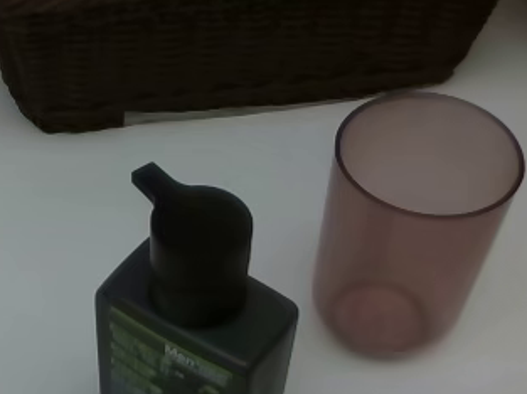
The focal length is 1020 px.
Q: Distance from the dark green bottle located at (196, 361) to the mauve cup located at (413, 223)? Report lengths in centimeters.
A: approx. 9.9cm
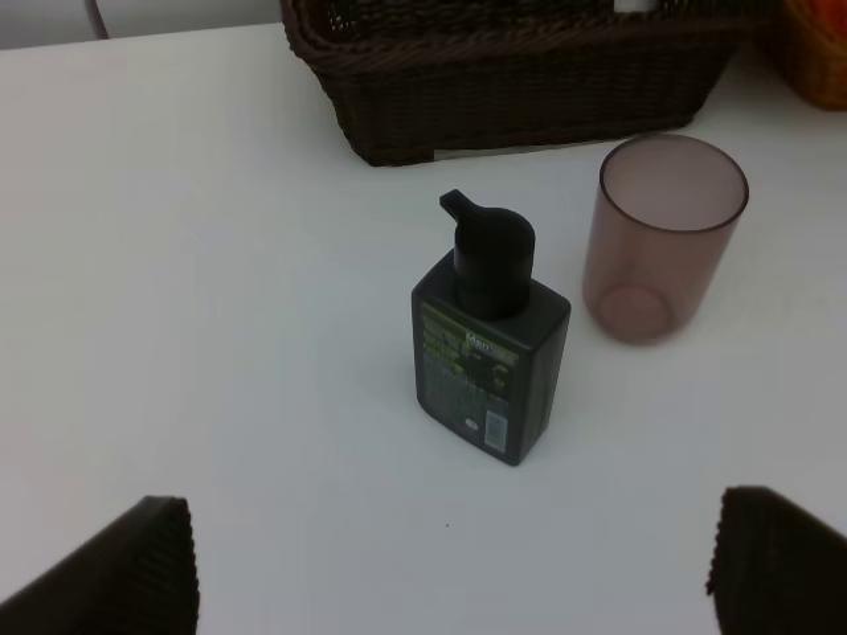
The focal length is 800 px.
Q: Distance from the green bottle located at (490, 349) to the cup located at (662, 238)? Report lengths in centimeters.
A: approx. 9.9cm
